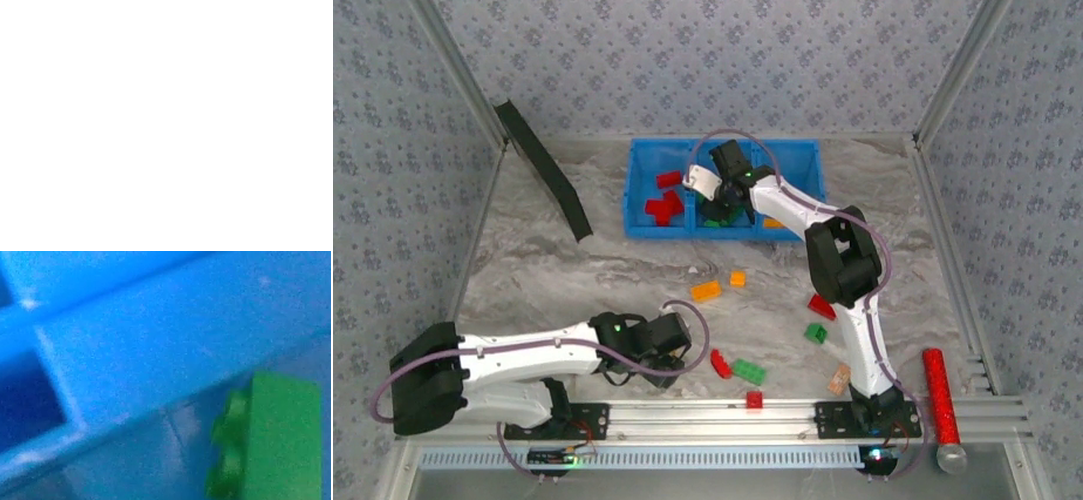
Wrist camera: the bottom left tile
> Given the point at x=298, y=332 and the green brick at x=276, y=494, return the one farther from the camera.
the green brick at x=276, y=494
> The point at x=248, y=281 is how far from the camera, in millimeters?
approximately 42 millimeters
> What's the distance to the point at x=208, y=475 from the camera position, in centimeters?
approximately 14.0 centimeters
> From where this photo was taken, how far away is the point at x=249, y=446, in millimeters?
approximately 113 millimeters
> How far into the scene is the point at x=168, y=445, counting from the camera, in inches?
approximately 5.8 inches
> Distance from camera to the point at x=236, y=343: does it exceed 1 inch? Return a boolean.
true
